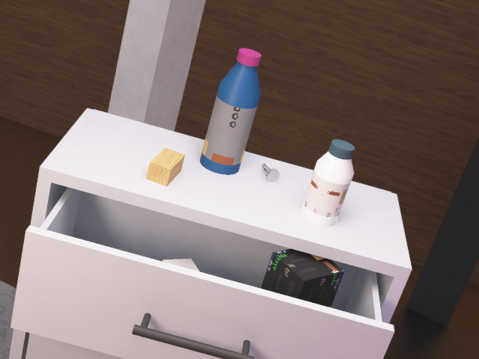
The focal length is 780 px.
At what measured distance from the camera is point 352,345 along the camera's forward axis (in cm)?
86.9

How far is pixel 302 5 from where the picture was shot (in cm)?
360.6

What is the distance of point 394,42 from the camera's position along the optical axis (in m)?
3.564

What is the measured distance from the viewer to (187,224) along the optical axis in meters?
1.070

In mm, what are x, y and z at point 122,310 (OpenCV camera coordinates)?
(-132, 148, 879)

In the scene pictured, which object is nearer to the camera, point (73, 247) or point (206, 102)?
point (73, 247)

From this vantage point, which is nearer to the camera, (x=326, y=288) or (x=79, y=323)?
(x=79, y=323)

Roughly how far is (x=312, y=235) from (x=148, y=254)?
10.20 inches

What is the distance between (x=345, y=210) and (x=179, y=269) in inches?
11.43

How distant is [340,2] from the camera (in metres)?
3.558

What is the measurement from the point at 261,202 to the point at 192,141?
0.171m

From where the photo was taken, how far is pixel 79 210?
1.077 metres

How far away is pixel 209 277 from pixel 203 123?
312.5cm

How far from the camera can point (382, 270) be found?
0.955 metres

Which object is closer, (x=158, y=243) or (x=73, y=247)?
(x=73, y=247)

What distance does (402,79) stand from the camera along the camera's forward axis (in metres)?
3.620

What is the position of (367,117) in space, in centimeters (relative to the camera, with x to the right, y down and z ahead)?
(61.2, -29.6, 373.0)
